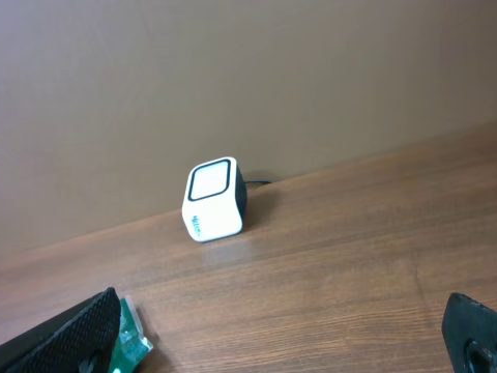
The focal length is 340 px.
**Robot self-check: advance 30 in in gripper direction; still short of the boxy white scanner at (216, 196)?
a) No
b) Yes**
a

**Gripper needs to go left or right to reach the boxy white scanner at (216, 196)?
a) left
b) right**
a

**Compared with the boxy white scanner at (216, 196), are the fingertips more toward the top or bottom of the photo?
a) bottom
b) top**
a

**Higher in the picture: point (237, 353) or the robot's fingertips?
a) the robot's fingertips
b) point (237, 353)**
a

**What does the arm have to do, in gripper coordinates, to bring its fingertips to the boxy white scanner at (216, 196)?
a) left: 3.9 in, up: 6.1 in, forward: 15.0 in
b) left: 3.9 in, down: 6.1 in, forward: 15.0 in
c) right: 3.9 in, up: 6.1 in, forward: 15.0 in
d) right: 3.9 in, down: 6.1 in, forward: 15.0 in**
b

